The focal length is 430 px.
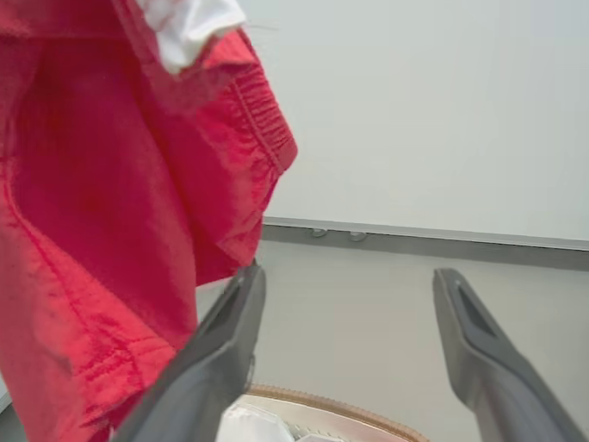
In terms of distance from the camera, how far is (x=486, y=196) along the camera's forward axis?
2.208 ft

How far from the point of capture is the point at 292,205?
0.849 meters

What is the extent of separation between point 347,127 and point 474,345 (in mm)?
656

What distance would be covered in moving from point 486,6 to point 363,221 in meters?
0.400

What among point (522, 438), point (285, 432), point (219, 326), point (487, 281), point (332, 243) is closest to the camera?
point (522, 438)

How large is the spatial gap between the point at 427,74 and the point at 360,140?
0.153 meters

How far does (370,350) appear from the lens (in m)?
0.652

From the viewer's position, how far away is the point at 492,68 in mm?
569

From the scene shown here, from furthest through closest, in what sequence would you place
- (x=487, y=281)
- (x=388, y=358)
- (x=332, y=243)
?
(x=332, y=243) → (x=487, y=281) → (x=388, y=358)

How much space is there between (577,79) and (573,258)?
0.347m

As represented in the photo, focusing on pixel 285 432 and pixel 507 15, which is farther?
pixel 507 15

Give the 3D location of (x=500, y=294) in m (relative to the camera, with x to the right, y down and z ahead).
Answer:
(0.353, 0.125, 0.690)

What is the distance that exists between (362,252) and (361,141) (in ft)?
0.825

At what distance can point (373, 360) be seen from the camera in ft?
2.087

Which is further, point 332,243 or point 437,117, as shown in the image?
point 332,243

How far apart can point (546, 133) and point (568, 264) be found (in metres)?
0.277

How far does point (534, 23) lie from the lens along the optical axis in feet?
1.712

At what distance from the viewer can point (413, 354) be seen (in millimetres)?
628

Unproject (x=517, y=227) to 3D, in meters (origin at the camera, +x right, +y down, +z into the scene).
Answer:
(0.373, 0.010, 0.678)

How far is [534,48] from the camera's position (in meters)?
0.536

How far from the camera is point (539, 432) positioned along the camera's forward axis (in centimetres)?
6.1

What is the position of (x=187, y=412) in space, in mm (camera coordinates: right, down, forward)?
(-18, 32, 71)

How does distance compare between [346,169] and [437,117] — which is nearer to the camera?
[437,117]
